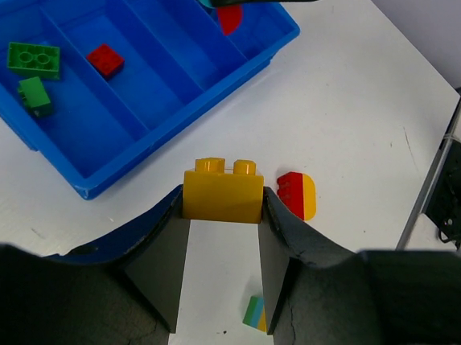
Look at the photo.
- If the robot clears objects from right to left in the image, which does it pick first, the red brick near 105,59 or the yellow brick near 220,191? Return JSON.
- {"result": "the yellow brick"}
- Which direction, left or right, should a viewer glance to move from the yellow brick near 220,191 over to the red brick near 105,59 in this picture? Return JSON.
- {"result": "left"}
